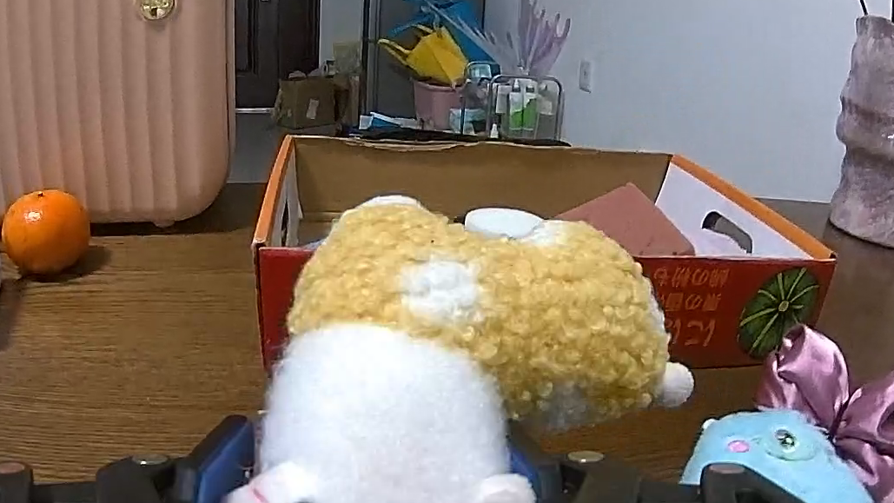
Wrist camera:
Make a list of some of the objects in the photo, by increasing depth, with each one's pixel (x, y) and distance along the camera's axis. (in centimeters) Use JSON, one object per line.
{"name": "red cardboard box", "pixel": [719, 311], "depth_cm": 31.6}
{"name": "orange fruit", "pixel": [44, 232], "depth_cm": 39.5}
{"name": "yellow watering can", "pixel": [436, 57], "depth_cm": 258.4}

